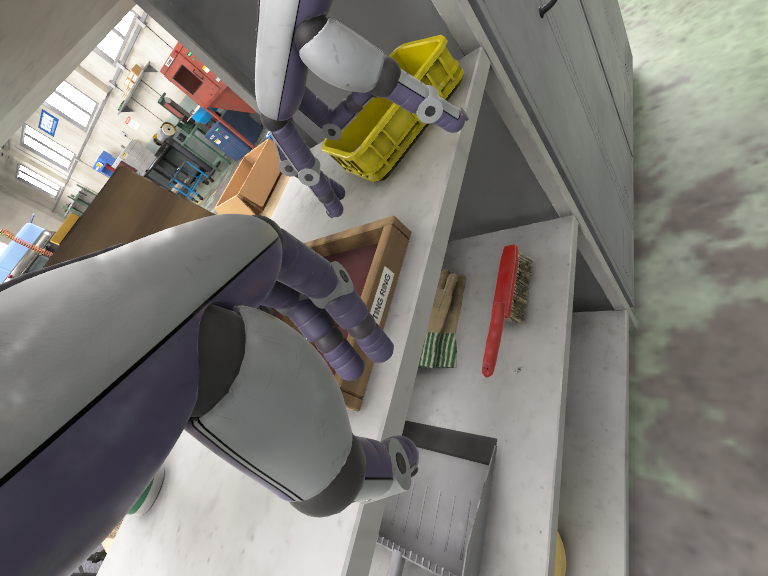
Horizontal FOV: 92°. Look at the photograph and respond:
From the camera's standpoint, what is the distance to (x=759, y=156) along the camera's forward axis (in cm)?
114.3

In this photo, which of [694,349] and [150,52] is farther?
[150,52]

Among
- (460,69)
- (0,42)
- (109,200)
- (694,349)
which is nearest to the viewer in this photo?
(0,42)

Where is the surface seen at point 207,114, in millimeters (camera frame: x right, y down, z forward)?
(-2741, -2694, 5745)

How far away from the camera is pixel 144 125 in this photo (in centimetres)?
722.9

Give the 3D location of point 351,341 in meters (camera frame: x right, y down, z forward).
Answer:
(-0.030, 0.049, 0.338)

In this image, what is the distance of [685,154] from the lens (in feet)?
4.260

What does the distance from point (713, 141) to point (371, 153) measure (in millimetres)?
1412

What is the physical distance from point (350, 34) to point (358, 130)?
0.383 metres

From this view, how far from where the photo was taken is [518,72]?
612 mm

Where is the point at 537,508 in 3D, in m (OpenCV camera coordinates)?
(0.231, 0.332, 0.557)

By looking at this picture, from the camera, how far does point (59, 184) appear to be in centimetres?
1074.2

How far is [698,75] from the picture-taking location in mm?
1415

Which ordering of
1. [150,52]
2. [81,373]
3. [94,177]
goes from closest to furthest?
[81,373]
[150,52]
[94,177]

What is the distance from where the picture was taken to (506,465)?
61.4 centimetres

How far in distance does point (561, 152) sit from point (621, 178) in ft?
1.916

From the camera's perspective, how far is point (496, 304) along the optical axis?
698mm

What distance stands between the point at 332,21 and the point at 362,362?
0.197 metres

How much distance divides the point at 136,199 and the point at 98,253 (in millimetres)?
455

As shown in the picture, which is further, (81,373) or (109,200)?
(109,200)

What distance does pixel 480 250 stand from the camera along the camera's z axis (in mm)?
885

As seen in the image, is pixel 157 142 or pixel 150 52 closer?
pixel 150 52

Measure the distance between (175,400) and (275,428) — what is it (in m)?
0.025
